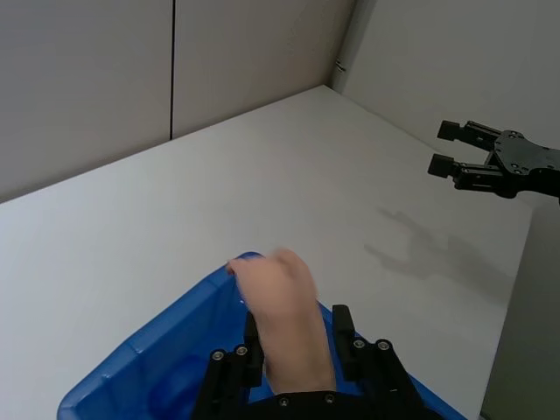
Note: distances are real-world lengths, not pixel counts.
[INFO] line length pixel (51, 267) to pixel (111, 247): 5 centimeters
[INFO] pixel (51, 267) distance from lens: 32 centimeters
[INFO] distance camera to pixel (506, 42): 55 centimeters
